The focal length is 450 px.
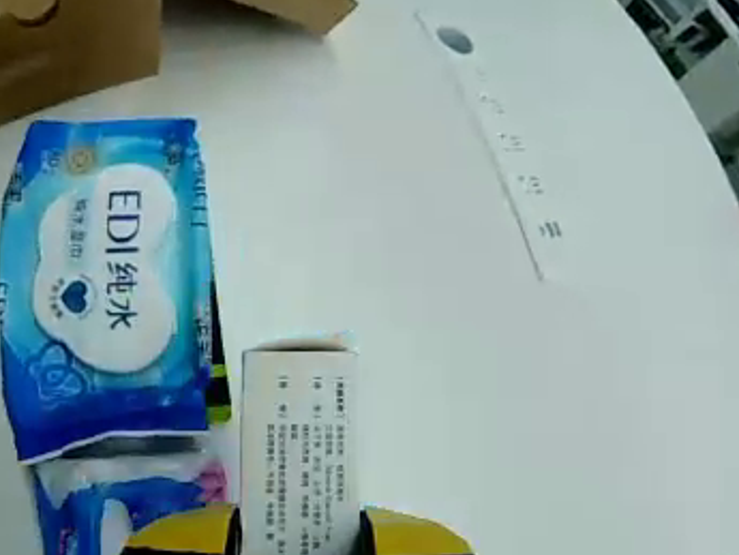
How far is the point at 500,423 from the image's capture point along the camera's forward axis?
0.28 metres

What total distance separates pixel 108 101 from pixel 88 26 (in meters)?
0.06

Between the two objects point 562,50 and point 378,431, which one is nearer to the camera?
point 378,431

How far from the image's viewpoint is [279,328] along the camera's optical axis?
248 millimetres

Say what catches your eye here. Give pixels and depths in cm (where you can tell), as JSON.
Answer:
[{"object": "slim white printed carton", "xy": [296, 476], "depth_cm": 9.3}, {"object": "box", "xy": [39, 16]}, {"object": "long white strip", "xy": [500, 144], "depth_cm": 37.3}, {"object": "blue wipes pack", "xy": [103, 283], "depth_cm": 19.0}]

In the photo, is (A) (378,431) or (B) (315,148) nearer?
(A) (378,431)

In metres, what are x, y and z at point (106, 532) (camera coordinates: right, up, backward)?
(-0.101, -0.102, -0.137)

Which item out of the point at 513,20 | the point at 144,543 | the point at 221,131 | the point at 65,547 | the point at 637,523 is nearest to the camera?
the point at 144,543

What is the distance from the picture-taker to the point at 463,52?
408mm

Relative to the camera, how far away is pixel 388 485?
241mm

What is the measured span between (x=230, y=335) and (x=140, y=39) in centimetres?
20.2

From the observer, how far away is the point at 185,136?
226mm

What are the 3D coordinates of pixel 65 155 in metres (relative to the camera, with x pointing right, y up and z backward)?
(-0.161, 0.069, -0.198)

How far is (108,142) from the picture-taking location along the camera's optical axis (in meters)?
0.21

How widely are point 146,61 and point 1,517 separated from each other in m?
0.30

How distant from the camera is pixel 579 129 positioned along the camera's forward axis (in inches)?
17.26

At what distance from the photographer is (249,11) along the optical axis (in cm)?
33.1

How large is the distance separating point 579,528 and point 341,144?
1.095 ft
